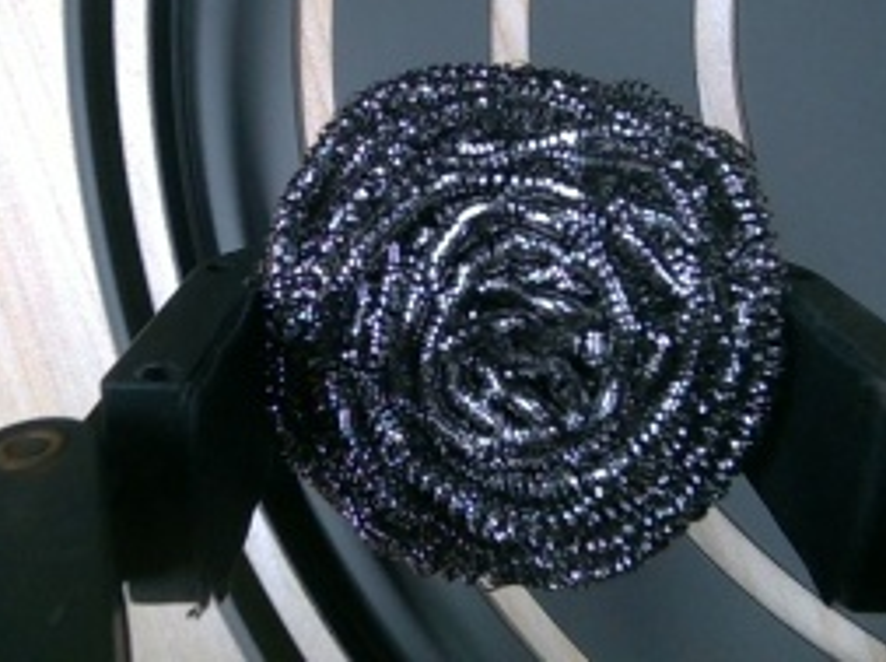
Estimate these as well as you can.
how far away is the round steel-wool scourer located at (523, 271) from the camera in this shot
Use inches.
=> 2.5 in
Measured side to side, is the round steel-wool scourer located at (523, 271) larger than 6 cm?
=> nope
